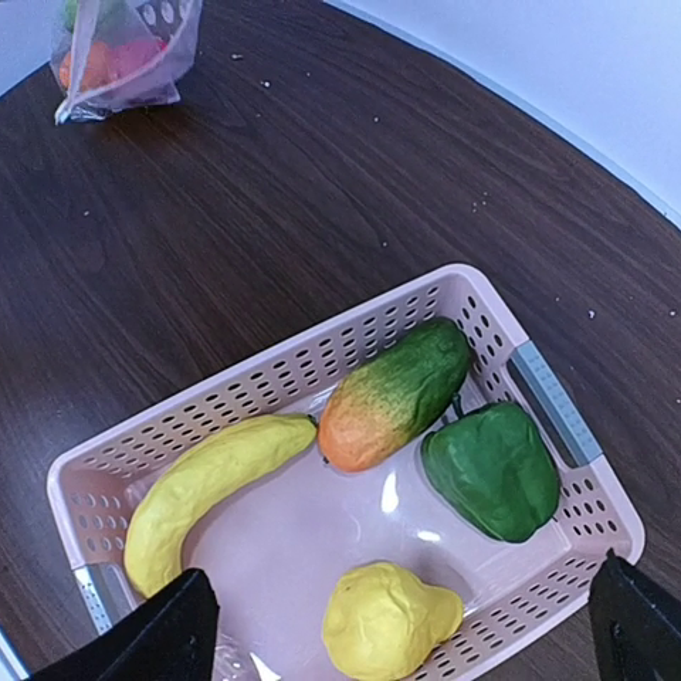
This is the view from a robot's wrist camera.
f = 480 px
Does dragging the green pepper at <488, 461> leftward take it away from the middle of the image?
no
To close the gap between the banana at <248, 450> and the green pepper at <488, 461> by moving only the banana at <248, 450>, which way should the arm slide it in the image, left or right?
right
